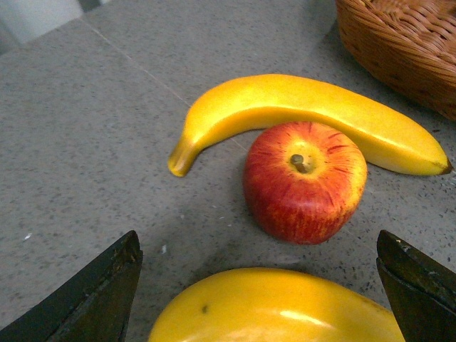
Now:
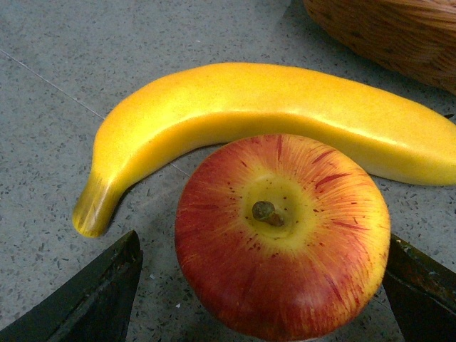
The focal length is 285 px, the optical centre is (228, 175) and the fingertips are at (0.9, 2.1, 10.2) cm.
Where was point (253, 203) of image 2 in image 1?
[292, 155]
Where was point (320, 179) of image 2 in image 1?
[331, 147]
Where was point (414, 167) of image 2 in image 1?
[398, 158]
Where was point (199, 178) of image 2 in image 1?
[262, 139]
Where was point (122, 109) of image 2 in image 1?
[208, 96]
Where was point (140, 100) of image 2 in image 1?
[219, 92]
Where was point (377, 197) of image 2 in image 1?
[362, 160]
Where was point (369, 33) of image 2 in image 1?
[384, 64]
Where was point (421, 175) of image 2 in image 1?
[403, 165]
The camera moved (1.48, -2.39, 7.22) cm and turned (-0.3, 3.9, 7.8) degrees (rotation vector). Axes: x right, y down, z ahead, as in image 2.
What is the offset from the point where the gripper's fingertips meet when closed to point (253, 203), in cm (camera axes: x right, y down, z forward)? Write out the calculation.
Match in image 1: (292, 155)
Lens distortion: small
Without the rotation = (292, 155) rotated by (0.3, -3.9, -7.8) degrees = (269, 147)
Disparity in y = 147 - 203 = -56 px
Pixels from centre = 147 - 175 = -28 px
Depth = (focal length * move down - pixels from centre * move ahead) / disparity = (285 * (-2.39) - (-28) * 7.22) / (-56) = (-681.15 - (-202.16)) / (-56) = -478.99 / (-56) = 8.6 cm
Right of the camera = (x - centre x) * depth / focal length = (253 - 228) * 8.6 / 285 = 0.8 cm
Down from the camera = (y - centre y) * depth / focal length = (203 - 175) * 8.6 / 285 = 0.8 cm
Offset = (right, down, depth) - fingertips = (0.8, 0.8, 8.6) - (0.9, 2.1, 10.2) = (-0.1, -1.3, -1.6) cm
Between the fingers? no
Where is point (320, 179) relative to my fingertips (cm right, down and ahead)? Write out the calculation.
Match in image 1: (331, 147)
Lens distortion: small
Without the rotation = (331, 147) rotated by (0.3, -3.9, -7.8) degrees = (305, 134)
Disparity in y = 134 - 179 = -45 px
Pixels from centre = 134 - 175 = -41 px
Depth = (focal length * move down - pixels from centre * move ahead) / disparity = (285 * (-2.39) - (-41) * 7.22) / (-45) = (-681.15 - (-296.02)) / (-45) = -385.13 / (-45) = 8.6 cm
Right of the camera = (x - centre x) * depth / focal length = (320 - 228) * 8.6 / 285 = 2.8 cm
Down from the camera = (y - centre y) * depth / focal length = (179 - 175) * 8.6 / 285 = 0.1 cm
Offset = (right, down, depth) - fingertips = (2.8, 0.1, 8.6) - (0.9, 2.1, 10.2) = (1.9, -2.0, -1.6) cm
Between the fingers? no
